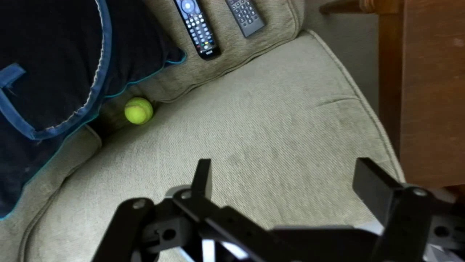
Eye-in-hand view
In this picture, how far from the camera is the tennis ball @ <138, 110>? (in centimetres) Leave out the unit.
62

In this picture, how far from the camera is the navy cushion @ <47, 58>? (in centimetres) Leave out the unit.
37

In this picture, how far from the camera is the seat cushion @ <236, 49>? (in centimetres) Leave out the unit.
58

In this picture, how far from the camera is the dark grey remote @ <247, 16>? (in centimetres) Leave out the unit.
53

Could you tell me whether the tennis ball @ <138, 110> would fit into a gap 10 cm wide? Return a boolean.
true

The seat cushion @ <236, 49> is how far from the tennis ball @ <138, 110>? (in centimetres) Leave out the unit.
26

